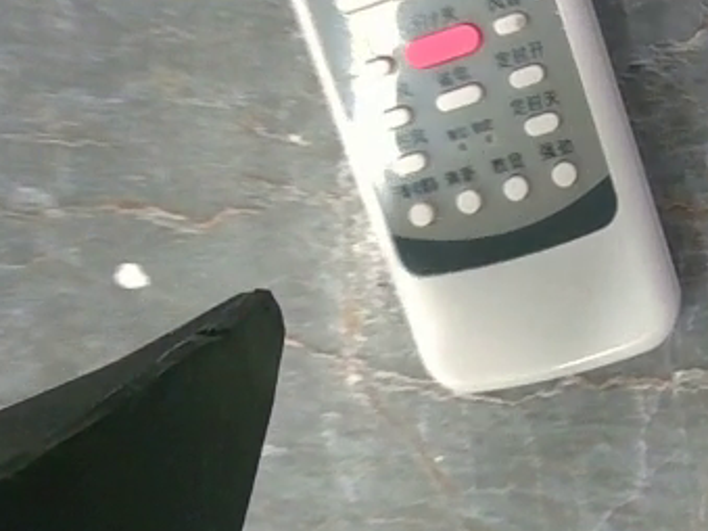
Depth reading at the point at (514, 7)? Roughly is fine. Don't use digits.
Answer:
sixteen centimetres
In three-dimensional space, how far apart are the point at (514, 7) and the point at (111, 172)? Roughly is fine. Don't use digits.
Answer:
eleven centimetres
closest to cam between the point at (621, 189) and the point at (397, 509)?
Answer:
the point at (621, 189)
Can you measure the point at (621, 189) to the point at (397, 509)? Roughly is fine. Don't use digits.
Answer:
ten centimetres
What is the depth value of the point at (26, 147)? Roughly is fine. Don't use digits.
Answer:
twenty-three centimetres
